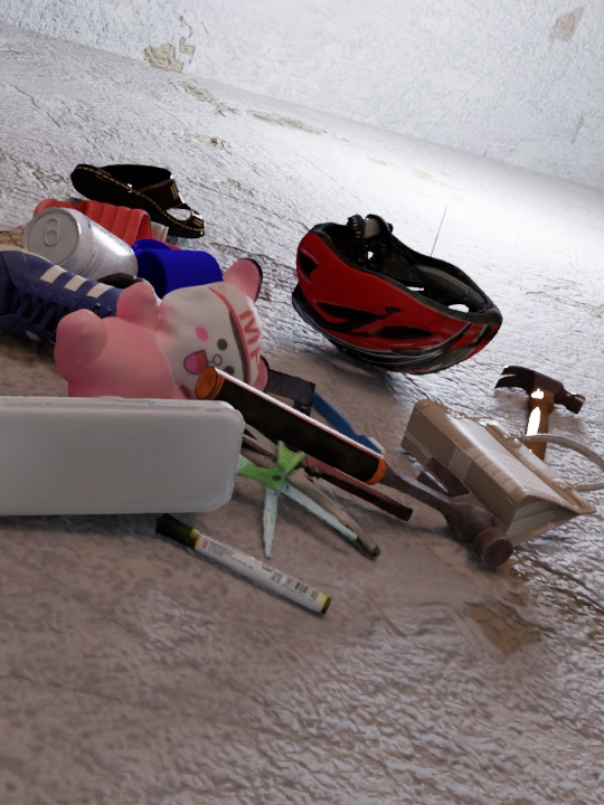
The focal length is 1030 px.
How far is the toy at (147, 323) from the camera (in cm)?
92.6
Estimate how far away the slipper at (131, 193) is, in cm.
139.5
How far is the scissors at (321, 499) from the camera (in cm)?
91.6
